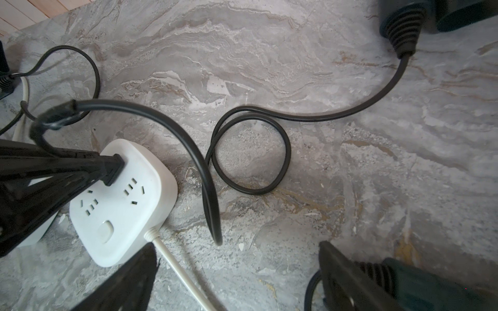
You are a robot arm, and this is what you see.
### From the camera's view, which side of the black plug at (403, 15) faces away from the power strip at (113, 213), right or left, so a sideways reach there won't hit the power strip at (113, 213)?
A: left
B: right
B

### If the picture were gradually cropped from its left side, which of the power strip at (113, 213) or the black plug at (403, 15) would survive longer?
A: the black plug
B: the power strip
A

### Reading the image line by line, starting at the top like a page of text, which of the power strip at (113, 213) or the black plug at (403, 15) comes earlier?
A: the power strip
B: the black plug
B

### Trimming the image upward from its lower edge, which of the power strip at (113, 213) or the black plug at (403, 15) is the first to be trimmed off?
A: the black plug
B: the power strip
B

